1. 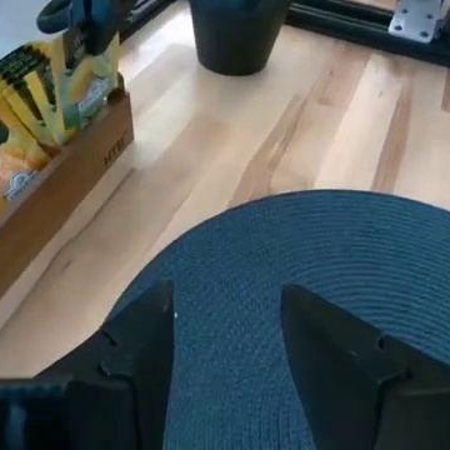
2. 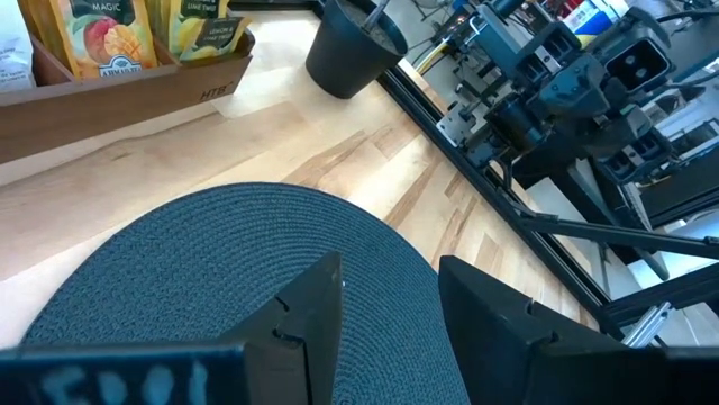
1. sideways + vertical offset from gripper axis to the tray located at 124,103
You'd go 18.0 centimeters to the left and 3.6 centimeters up.
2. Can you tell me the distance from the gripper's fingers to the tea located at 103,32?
The tea located at 103,32 is 25.8 centimeters away.
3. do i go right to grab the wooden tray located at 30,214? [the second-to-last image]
No.
